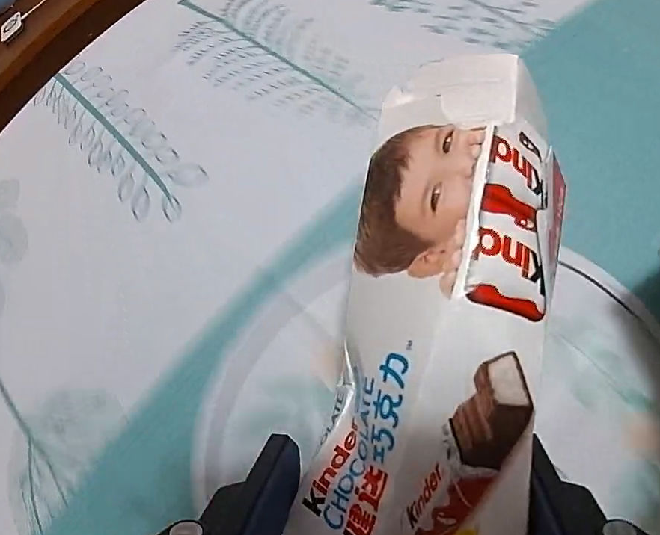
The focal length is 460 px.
Roughly how far is the spot at (486, 484) from the spot at (372, 33) in the actual scene?
20.8 cm.
If I'm looking through this camera, how far away is the spot at (423, 481)?
8.6 cm.
Camera-to-spot at (432, 217) range?
10.4 cm.
Of the spot at (563, 122) and the spot at (408, 4), which one is farther from the camera?
The spot at (408, 4).
The spot at (156, 462): more than 8 cm from the lens or not? (Y/N)
Y.
